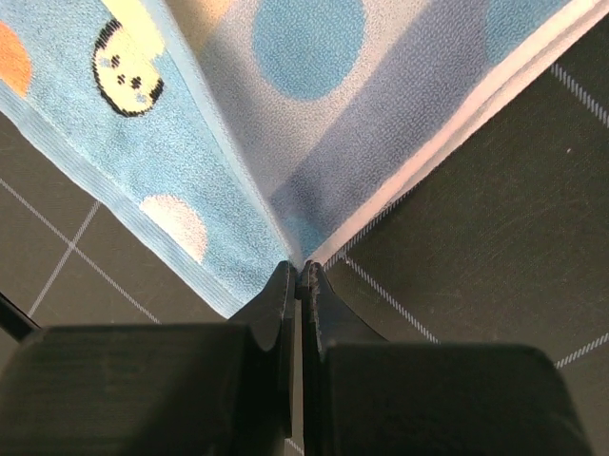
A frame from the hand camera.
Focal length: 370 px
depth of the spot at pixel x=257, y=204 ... 16.7 cm
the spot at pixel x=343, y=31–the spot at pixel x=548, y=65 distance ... 7.3 cm
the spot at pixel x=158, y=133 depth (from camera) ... 17.2 cm
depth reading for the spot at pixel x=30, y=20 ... 17.0 cm
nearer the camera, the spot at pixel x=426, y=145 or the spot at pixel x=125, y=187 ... The spot at pixel x=426, y=145
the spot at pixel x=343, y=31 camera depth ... 13.8 cm
